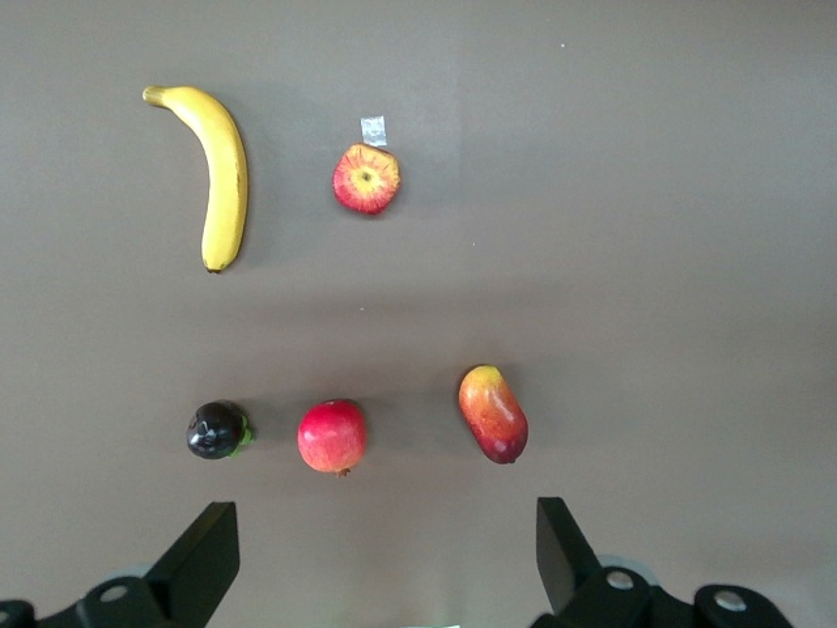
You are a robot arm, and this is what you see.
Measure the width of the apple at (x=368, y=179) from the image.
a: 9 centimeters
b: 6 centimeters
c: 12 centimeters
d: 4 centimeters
b
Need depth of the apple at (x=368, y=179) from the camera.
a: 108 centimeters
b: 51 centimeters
b
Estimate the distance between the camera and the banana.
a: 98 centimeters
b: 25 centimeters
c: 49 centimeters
c
